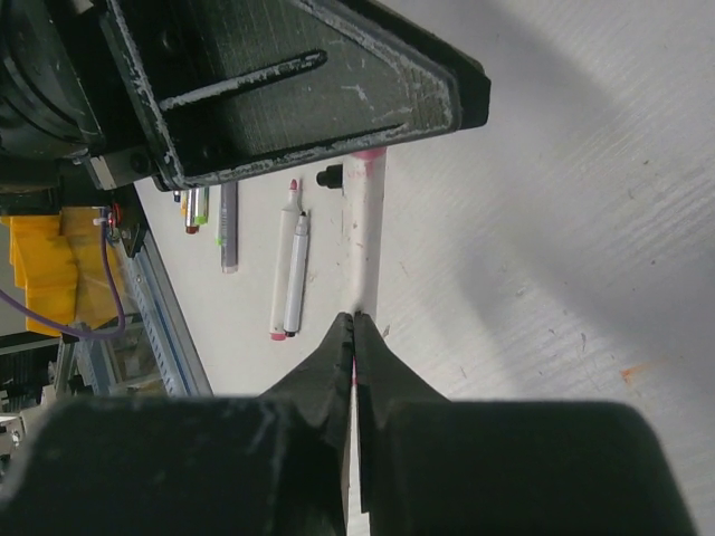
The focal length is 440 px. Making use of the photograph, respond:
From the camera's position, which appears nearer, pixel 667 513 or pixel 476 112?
pixel 667 513

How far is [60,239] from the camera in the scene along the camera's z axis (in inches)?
32.29

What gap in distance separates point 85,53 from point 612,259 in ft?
0.576

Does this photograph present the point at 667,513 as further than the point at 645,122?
No

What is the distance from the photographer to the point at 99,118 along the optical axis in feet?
0.386

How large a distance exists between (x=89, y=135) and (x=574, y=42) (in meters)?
0.162

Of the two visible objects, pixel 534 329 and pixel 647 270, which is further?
pixel 534 329

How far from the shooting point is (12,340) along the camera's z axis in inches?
91.91

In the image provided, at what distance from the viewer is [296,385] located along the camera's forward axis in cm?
8.5

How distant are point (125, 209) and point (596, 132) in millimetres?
513

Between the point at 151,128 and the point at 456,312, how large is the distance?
0.145 m

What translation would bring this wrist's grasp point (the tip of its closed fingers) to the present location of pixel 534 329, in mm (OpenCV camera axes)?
(73, 6, 27)

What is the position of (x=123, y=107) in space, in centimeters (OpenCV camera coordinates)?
(-6.6, -4.6, 12.1)

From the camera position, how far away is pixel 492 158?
0.182m

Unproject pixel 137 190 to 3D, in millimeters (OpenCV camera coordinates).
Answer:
(-256, -94, 500)

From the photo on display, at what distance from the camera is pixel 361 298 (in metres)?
0.135

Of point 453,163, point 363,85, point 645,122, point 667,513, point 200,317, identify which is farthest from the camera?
point 200,317

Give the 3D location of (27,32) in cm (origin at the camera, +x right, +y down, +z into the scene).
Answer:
(-10.1, -7.3, 13.2)

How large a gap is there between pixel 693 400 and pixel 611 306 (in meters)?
0.038

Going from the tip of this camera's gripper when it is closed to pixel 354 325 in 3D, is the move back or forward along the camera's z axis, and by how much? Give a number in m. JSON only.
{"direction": "back", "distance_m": 0.019}

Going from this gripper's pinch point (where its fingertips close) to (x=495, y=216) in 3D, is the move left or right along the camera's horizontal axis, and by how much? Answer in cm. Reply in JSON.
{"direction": "right", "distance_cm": 5.9}

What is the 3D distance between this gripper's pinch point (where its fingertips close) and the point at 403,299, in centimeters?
8.0

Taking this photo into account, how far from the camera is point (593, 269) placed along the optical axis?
158 mm

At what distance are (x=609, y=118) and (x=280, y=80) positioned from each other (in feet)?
0.370

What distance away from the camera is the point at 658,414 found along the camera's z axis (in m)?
0.148

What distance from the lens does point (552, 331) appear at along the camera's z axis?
17.2cm

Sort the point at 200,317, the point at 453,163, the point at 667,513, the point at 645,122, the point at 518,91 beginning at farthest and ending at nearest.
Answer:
1. the point at 200,317
2. the point at 453,163
3. the point at 518,91
4. the point at 645,122
5. the point at 667,513
